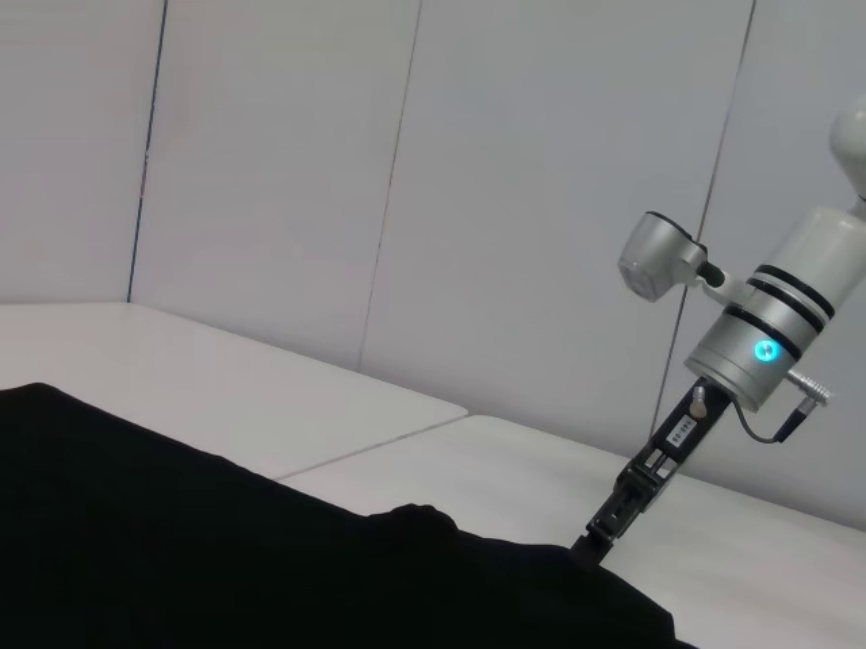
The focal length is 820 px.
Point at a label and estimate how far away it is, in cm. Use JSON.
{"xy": [686, 425], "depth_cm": 50.4}
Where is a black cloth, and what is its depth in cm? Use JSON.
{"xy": [142, 541], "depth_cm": 49.0}
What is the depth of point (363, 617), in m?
0.44
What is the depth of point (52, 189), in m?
1.03
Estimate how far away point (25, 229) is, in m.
1.02
